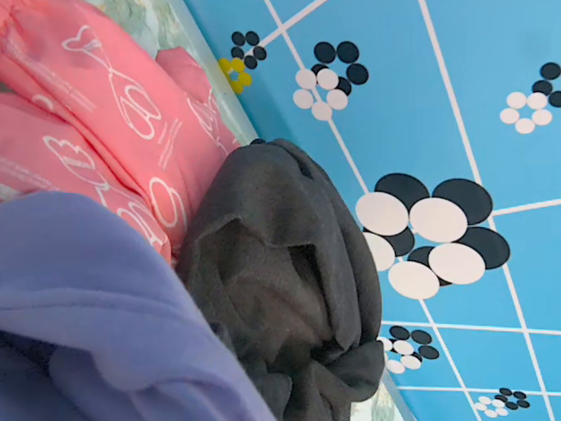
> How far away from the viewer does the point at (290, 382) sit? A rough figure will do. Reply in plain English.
0.36m or so.
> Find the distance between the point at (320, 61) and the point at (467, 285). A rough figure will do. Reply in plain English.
Close to 0.28m.
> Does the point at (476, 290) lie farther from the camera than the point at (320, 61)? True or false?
true
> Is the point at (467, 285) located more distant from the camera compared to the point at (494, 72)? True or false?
true
